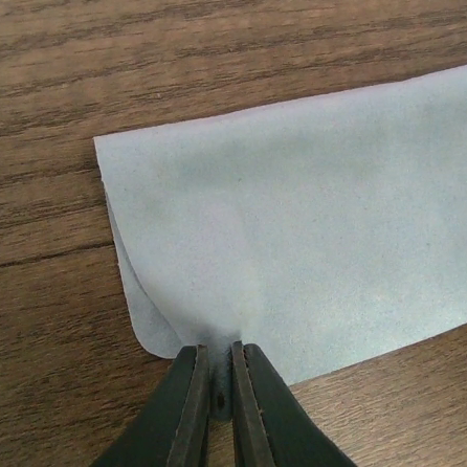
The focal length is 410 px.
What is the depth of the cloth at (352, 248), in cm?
10.9
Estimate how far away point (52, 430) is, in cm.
9.3
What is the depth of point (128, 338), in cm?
9.9
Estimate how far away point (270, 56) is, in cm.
11.5
